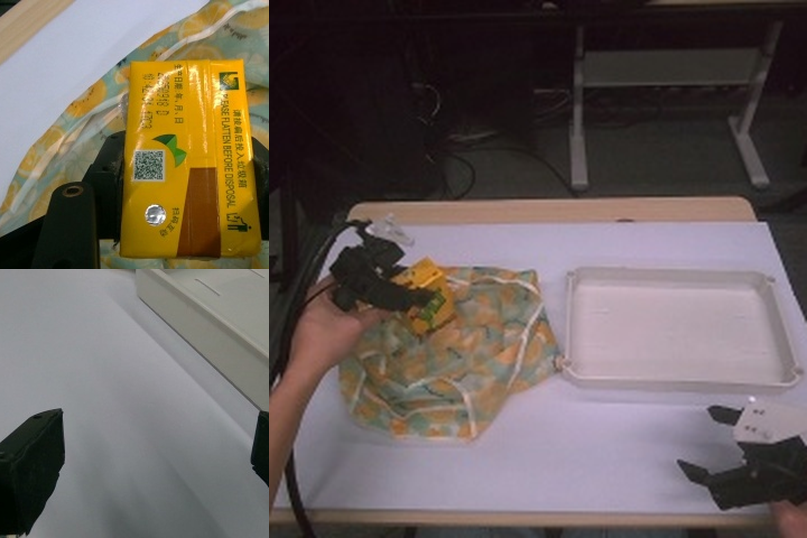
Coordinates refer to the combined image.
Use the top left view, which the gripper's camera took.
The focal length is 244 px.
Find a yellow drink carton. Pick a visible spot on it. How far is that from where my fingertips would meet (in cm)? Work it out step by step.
Where the fingertips would meet: at (180, 148), depth ~ 11.2 cm
Yellow drink carton: at (189, 156), depth ~ 8.0 cm
Forward = object depth - fingertip depth = 8.0 - 11.2 = -3.2 cm
Right of the fingertips ~ 0.0 cm
Down from the fingertips ~ 0.1 cm
Distance = sqrt(forward**2 + right**2 + down**2) = sqrt((-3.2)**2 + 0.0**2 + 0.1**2) = 3.2 cm
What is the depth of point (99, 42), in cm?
28.1
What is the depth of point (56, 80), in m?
0.270
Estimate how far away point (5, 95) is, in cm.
27.1
